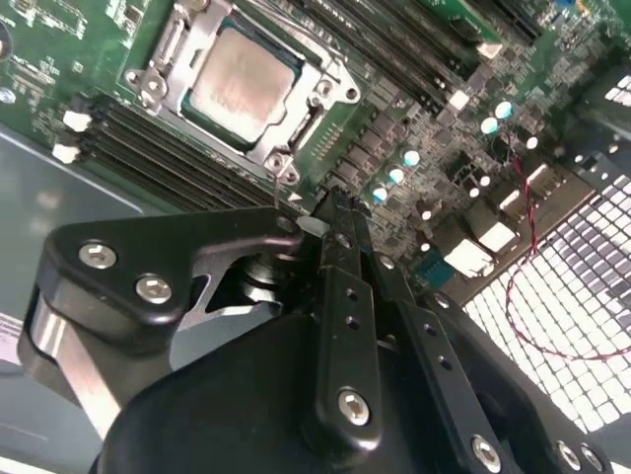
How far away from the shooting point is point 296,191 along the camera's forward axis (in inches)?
8.90

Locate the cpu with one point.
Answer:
(237,85)

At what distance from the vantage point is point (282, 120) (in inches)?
7.80

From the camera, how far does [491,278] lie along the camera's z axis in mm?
212

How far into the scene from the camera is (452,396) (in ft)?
0.239

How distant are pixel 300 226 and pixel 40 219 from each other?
194mm

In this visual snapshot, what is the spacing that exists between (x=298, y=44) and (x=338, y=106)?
35mm

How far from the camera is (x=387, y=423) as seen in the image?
0.070 m

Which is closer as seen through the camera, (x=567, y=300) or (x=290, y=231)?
(x=290, y=231)

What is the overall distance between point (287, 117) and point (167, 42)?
2.55 inches

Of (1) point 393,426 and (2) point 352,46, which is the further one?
(2) point 352,46

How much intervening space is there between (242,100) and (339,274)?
12.8 cm

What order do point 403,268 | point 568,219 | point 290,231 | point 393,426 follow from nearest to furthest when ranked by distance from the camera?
point 393,426
point 290,231
point 568,219
point 403,268

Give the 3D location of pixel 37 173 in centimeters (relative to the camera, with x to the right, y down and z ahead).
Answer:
(-15.1, -3.4, 21.3)

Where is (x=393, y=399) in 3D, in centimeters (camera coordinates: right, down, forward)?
(1.6, 3.2, 7.6)

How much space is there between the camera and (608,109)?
0.585 ft

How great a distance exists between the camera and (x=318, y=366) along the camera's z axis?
68mm

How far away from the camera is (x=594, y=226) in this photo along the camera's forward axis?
0.578ft
